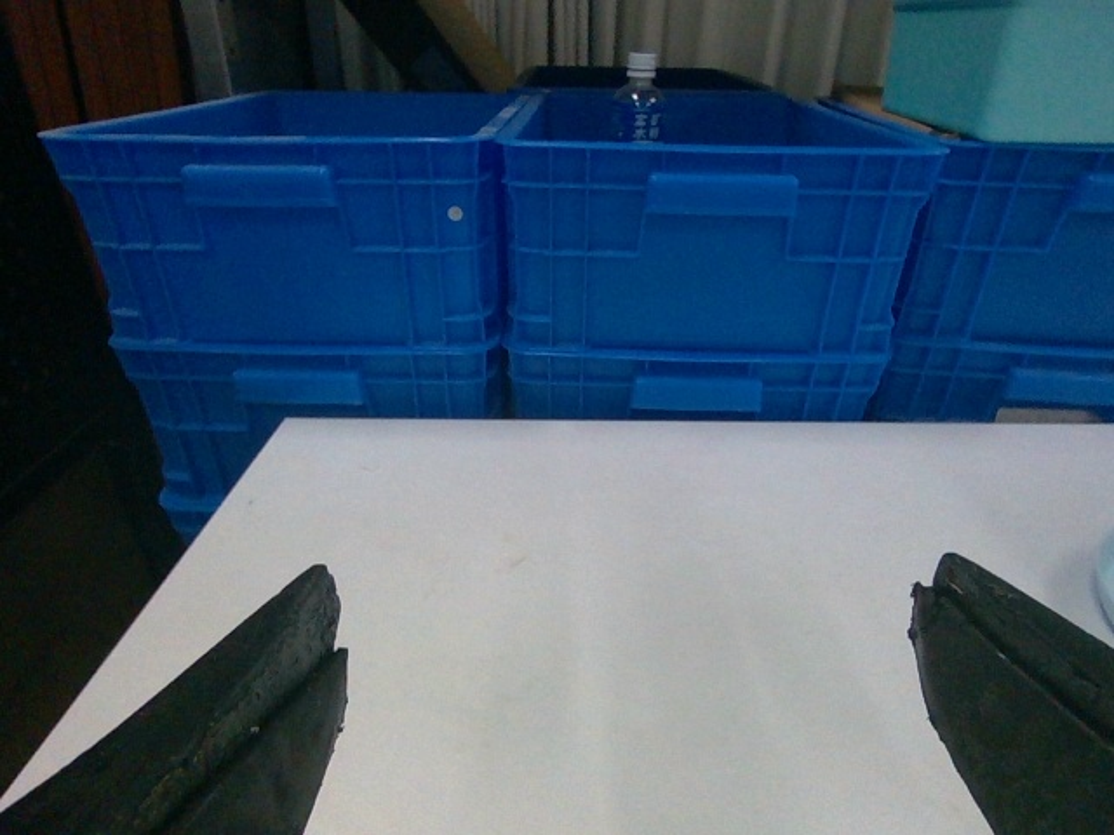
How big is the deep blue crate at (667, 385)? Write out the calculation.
Actual span ≈ 30.0 cm
Edge pixels: (510, 381), (873, 391)
Span in pixels = √((873 - 510)² + (391 - 381)²) = 363 px
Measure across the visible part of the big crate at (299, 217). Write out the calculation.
Actual span ≈ 30.2 cm
Edge pixels: (83, 215), (501, 220)
Span in pixels = √((501 - 83)² + (220 - 215)²) = 418 px
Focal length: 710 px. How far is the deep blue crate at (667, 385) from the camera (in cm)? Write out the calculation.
Distance = focal length · actual span / span in pixels = 710 · 30.0 / 363 = 58.7 cm
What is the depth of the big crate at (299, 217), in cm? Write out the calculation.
Distance = focal length · actual span / span in pixels = 710 · 30.2 / 418 = 51.3 cm
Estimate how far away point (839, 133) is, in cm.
66.7
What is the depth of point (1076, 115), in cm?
49.9
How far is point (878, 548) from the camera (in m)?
0.445
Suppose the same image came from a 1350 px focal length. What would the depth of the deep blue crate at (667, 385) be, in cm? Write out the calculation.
Distance = focal length · actual span / span in pixels = 1350 · 30.0 / 363 = 111.6 cm
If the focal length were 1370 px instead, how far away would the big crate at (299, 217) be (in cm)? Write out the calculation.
Distance = focal length · actual span / span in pixels = 1370 · 30.2 / 418 = 99.0 cm
